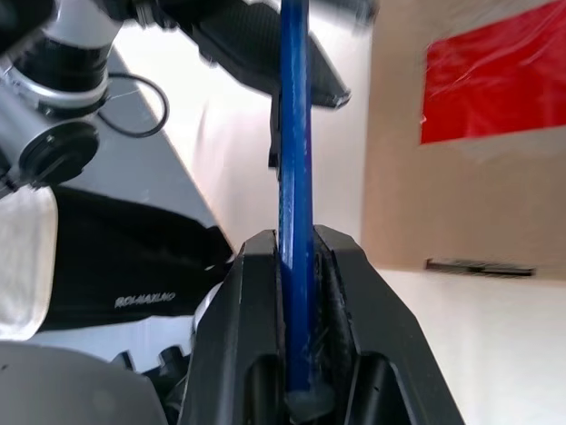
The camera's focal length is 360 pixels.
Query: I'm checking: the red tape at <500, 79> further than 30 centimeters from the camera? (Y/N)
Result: N
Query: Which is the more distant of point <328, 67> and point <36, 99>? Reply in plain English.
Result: Probably point <36, 99>.
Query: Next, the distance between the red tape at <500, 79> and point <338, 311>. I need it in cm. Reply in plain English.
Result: Just about 14.7 centimeters.
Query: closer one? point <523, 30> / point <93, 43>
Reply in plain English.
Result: Point <523, 30>.
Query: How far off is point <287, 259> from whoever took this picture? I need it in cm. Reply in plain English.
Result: Point <287, 259> sits about 7.3 centimeters away.
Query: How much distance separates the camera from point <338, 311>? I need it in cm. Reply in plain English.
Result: It's 6.5 centimeters away.
